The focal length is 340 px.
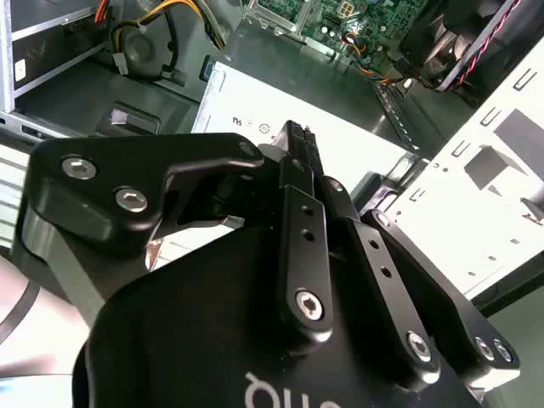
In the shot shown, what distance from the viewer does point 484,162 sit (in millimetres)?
373

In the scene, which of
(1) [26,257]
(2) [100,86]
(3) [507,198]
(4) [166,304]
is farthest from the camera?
(3) [507,198]

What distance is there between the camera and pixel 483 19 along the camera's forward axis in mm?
186

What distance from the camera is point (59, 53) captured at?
0.242m

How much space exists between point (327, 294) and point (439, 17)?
243 mm

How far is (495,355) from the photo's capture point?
8.8 centimetres

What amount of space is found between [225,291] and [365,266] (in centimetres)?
4.0

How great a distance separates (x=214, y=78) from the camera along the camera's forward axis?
0.192 meters

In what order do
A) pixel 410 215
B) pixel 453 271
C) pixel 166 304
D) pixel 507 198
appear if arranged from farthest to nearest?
pixel 453 271
pixel 507 198
pixel 410 215
pixel 166 304

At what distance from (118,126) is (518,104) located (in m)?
0.233

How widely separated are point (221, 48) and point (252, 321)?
29.2 cm

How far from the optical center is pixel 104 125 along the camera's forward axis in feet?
0.705

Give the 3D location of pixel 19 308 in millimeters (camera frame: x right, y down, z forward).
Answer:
(-293, 124, 390)

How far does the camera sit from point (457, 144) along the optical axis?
7.58 inches

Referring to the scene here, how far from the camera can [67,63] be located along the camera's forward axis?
0.853 feet

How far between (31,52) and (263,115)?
0.154 metres

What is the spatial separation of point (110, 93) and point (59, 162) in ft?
0.861

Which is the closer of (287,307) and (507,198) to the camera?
(287,307)

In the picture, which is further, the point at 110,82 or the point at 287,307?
the point at 110,82

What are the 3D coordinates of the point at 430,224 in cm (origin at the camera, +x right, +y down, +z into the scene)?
(21.9, 3.0, 45.9)

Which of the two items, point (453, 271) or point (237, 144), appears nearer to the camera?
point (237, 144)

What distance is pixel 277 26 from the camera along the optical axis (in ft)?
0.917

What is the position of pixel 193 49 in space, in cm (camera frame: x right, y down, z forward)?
(-7.5, -14.9, 32.6)
